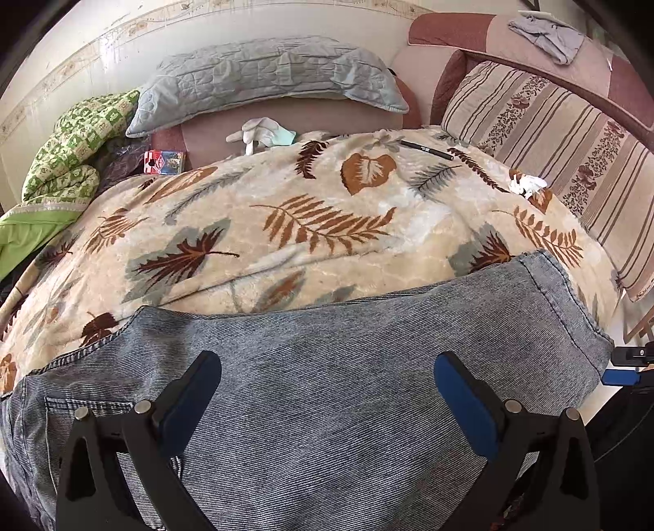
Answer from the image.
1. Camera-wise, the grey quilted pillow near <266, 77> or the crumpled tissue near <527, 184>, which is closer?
The crumpled tissue.
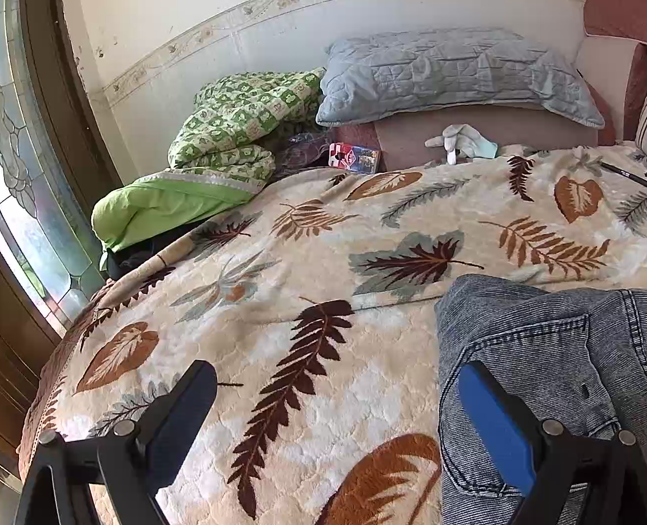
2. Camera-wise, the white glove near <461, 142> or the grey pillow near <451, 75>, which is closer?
The grey pillow.
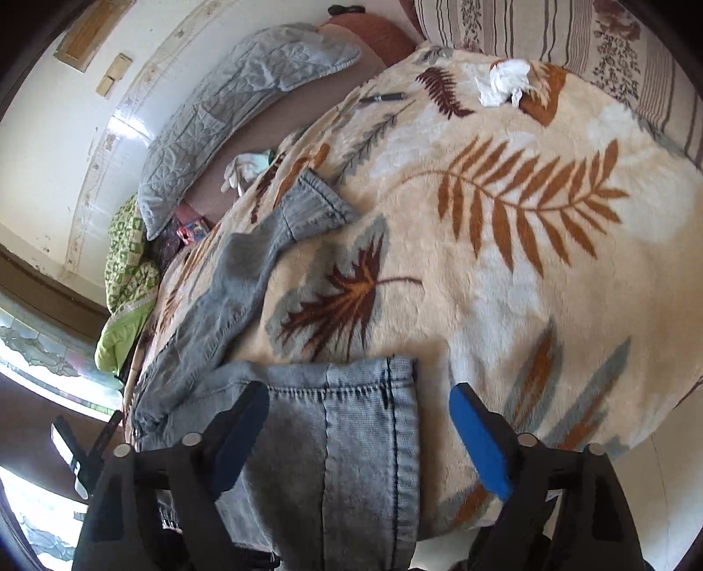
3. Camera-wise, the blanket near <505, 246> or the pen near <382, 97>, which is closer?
The blanket.
